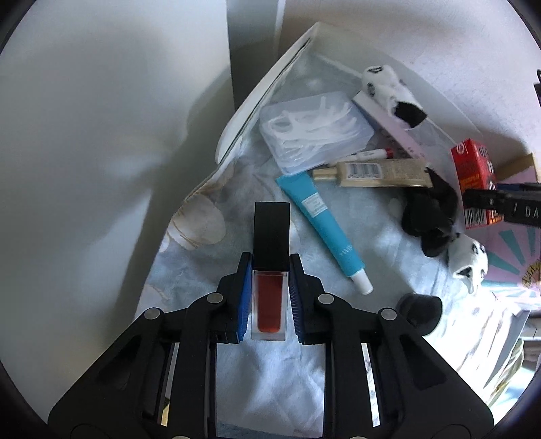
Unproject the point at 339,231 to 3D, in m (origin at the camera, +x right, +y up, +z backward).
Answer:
(0.053, -0.006, -0.151)

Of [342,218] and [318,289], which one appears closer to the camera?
[318,289]

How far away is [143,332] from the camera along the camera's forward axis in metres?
0.054

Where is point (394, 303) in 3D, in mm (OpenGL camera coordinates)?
(109, -71, -147)

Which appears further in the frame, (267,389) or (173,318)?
(267,389)

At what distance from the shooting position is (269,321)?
0.370ft

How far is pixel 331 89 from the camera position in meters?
0.195

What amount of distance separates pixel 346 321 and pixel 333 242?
0.093m

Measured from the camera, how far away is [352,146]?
0.170 m

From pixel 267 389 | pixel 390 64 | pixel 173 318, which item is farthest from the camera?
pixel 390 64

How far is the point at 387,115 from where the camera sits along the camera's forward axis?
17.5cm

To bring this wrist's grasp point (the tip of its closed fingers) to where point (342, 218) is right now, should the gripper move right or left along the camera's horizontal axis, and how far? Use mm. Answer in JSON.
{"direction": "right", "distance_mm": 59}

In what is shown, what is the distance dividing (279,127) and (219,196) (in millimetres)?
79

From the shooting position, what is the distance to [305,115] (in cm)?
17.2

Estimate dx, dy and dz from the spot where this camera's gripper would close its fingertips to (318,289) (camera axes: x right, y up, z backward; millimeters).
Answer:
(21, 6, 45)

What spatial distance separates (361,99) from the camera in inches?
7.01

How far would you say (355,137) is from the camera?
0.563 ft

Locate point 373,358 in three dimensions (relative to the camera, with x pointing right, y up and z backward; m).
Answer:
(0.037, -0.049, -0.056)

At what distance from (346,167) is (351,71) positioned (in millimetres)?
165

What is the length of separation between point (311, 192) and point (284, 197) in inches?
0.87

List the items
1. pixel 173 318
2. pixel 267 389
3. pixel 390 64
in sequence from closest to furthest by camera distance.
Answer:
pixel 173 318 → pixel 267 389 → pixel 390 64

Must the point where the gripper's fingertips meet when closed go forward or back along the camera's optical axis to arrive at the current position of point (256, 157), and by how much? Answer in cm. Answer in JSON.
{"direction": "forward", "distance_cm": 3.8}

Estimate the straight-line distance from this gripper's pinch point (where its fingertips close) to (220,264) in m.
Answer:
0.041

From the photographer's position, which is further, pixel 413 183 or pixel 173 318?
pixel 413 183

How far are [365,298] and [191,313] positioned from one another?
0.136 meters

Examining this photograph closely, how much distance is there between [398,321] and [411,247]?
0.433ft

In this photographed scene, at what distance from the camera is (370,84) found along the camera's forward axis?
0.592 ft
